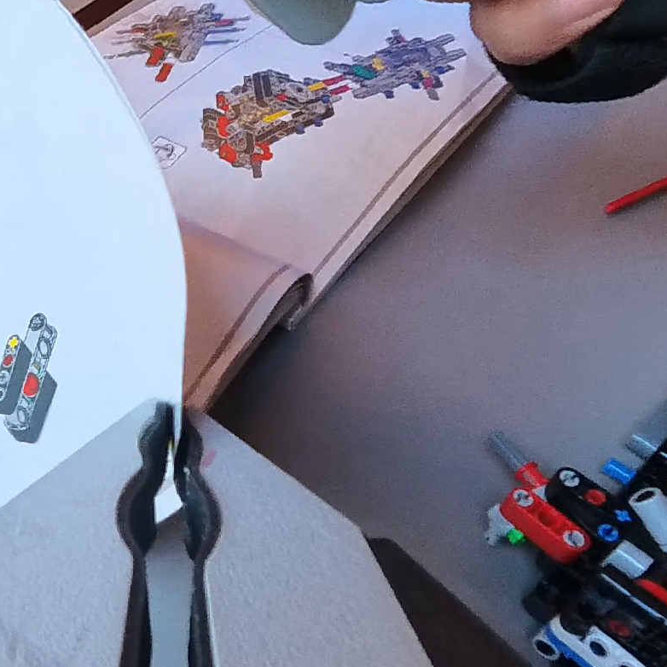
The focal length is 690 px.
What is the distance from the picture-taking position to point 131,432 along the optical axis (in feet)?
0.367

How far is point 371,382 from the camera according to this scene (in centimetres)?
25.8

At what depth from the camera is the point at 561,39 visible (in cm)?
18.8

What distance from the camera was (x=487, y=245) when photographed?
0.319 m

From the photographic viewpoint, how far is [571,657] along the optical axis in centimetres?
18.5

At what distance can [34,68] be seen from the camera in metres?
0.129

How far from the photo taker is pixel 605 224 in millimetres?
338

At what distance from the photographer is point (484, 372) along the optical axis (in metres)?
0.270

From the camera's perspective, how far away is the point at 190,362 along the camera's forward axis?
0.231m
